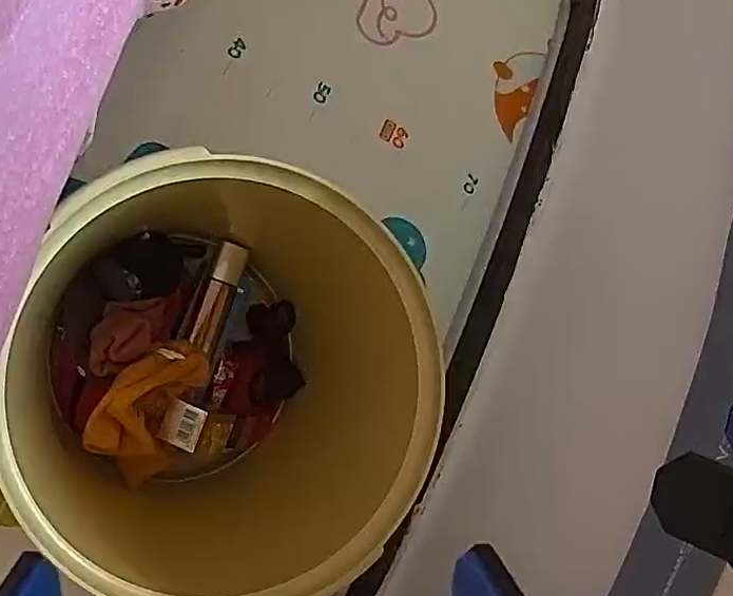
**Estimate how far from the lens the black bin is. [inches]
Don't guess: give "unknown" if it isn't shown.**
unknown

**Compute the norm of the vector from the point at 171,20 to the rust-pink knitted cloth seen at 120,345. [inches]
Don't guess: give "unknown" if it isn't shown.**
about 13.9 in

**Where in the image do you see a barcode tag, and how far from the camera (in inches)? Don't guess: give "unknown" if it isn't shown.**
182,425, 19.1 in

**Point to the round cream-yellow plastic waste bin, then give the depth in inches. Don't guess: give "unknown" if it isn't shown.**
340,533, 16.6 in

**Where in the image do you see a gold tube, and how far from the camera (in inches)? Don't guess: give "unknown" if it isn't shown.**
215,295, 22.0 in

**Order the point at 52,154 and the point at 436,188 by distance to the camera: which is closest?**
the point at 52,154

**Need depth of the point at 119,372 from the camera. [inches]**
about 19.5 in

